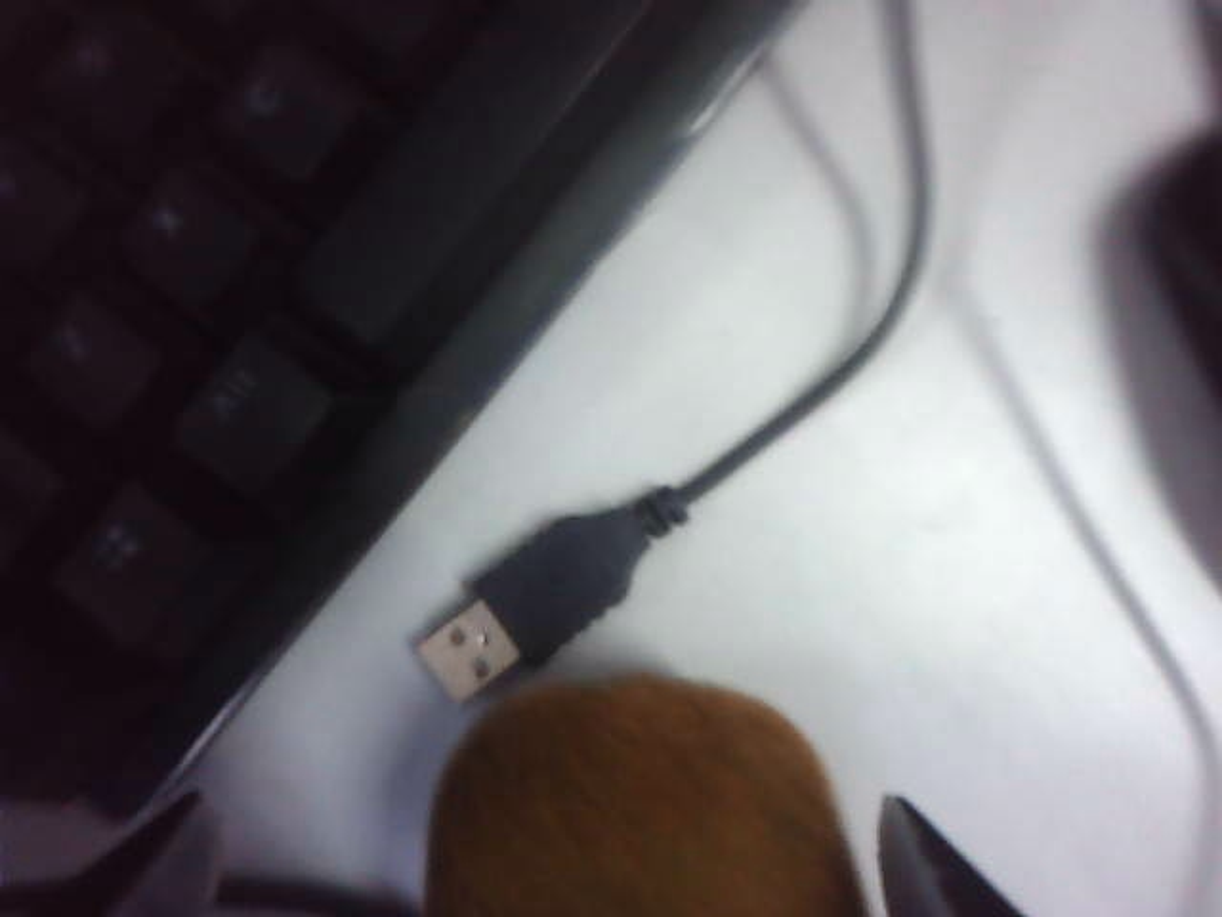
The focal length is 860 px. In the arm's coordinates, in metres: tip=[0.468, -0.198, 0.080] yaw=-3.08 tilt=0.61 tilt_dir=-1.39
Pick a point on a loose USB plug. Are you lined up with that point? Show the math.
Loose USB plug: at (516, 610)
Where the gripper would land if lowered straight down: (558, 781)
Gap right in the picture ≈ -0.011 m
Gap up in the picture ≈ 0.019 m
Picture right, in the arm's axes = (cos(yaw), sin(yaw)) = (cos(-3.08), sin(-3.08)) = (-0.998, -0.062)
Picture up, in the arm's axes = (-sin(yaw), cos(yaw)) = (0.062, -0.998)
Move = gap right · picture right + gap up · picture up = -0.011 · (-0.998, -0.062) + 0.019 · (0.062, -0.998) = (0.012, -0.018) m
Goal = tip + move = (0.468, -0.198) + (0.012, -0.018) = (0.480, -0.216) m
Distance to move = √(0.012² + (-0.018)²) = 0.022 m
Lined up (within 0.02 m)? 0.022 ≥ 0.02, so no
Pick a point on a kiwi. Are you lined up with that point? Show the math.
Kiwi: at (638, 805)
Where the gripper would land if lowered straight down: (558, 781)
Gap right in the picture ≈ 0.010 m
Gap up in the picture ≈ -0.002 m
Picture right, in the arm's axes = (cos(yaw), sin(yaw)) = (cos(-3.08), sin(-3.08)) = (-0.998, -0.062)
Picture up, in the arm's axes = (-sin(yaw), cos(yaw)) = (0.062, -0.998)
Move = gap right · picture right + gap up · picture up = 0.010 · (-0.998, -0.062) + (-0.002) · (0.062, -0.998) = (-0.010, 0.001) m
Goal = tip + move = (0.468, -0.198) + (-0.010, 0.001) = (0.458, -0.197) m
Distance to move = √((-0.010)² + 0.001²) = 0.010 m
Lined up (within 0.02 m)? 0.010 < 0.02, so yes
